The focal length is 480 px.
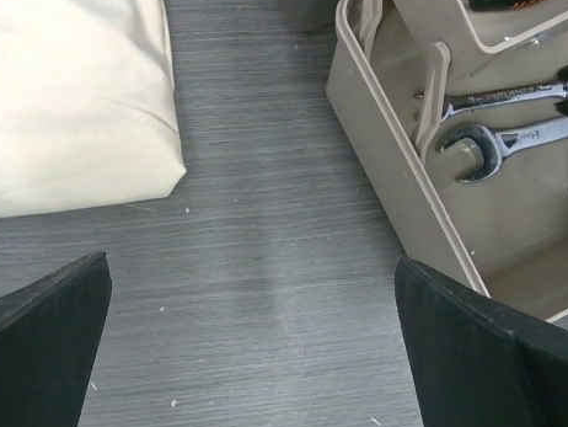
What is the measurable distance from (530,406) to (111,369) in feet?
1.003

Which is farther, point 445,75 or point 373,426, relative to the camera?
point 373,426

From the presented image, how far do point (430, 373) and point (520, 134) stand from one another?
0.323 meters

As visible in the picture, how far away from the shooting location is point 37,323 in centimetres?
9.7

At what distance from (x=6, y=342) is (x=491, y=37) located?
0.262 meters

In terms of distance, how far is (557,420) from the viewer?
0.236ft

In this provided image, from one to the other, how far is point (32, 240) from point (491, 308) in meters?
0.319

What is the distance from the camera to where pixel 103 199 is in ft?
1.053

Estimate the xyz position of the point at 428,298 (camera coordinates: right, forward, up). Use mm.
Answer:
(36, 124, -21)

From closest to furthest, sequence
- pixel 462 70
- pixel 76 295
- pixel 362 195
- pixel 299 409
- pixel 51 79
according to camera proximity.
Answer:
pixel 76 295
pixel 462 70
pixel 51 79
pixel 299 409
pixel 362 195

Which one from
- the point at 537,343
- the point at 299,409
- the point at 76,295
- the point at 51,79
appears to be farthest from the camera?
the point at 299,409

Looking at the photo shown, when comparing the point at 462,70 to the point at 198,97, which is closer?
the point at 462,70

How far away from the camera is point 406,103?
381 millimetres

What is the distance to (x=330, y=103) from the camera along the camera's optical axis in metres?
0.379

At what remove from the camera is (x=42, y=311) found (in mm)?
100

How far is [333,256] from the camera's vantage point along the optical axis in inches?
14.25

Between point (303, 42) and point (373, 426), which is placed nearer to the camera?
point (373, 426)

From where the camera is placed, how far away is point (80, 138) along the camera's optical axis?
12.25 inches

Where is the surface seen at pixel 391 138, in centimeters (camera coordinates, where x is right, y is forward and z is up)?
(6.0, 27.4, 4.2)

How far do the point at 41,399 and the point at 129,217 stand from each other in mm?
254

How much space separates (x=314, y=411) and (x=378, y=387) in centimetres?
5.0

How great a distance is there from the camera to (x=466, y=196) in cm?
38.0

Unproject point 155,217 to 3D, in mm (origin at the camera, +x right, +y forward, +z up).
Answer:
(-94, 347, -3)
